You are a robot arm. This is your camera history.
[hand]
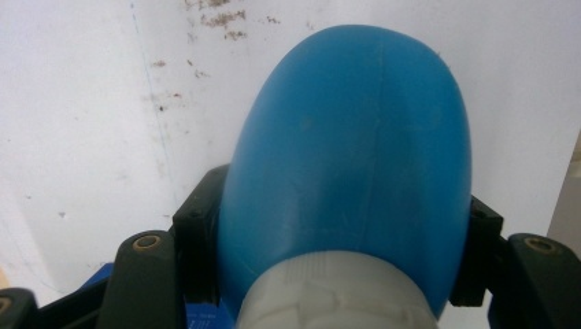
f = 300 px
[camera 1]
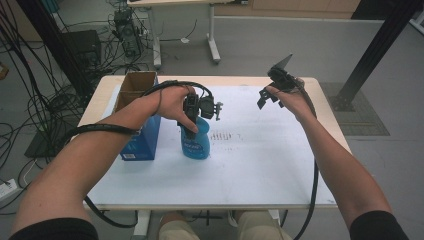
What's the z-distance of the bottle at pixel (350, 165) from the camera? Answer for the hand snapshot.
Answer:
6.6 cm
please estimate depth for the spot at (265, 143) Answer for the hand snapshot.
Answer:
7.1 cm
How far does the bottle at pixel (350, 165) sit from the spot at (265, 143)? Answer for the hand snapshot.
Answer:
2.1 cm
